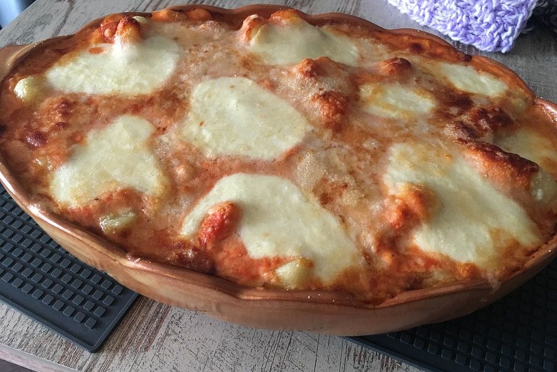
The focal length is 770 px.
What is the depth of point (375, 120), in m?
0.45
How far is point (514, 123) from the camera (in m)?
0.47
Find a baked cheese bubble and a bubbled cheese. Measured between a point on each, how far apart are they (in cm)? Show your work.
Baked cheese bubble: pixel (241, 120), depth ≈ 44.9 cm
Bubbled cheese: pixel (281, 224), depth ≈ 40.1 cm
Gap across the image ≈ 6.2 cm
Depth gap = 44.9 − 40.1 = 4.8 cm
Total distance = √(gap across the image² + depth gap²) = √(6.2² + 4.8²) = 7.8 cm
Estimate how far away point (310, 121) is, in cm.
45.1
